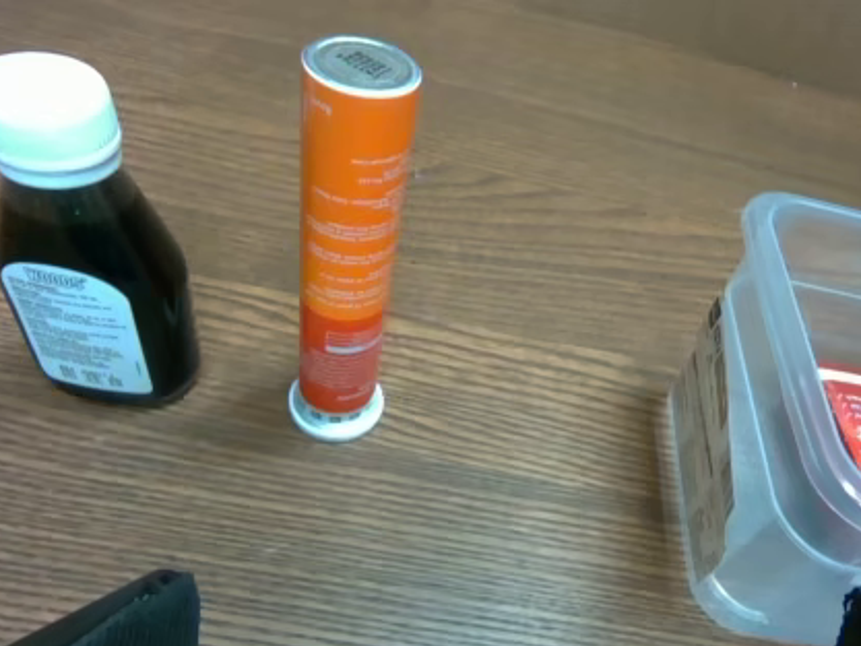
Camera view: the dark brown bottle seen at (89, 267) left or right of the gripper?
left
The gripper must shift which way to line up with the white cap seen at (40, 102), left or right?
left
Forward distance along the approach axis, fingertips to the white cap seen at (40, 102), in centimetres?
approximately 9.7 cm
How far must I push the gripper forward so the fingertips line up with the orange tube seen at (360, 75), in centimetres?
approximately 9.5 cm
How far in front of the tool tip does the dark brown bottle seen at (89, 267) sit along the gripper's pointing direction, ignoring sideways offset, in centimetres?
approximately 10.7 cm
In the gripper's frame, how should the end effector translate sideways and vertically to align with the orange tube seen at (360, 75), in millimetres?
left: 35 mm, then up: 66 mm
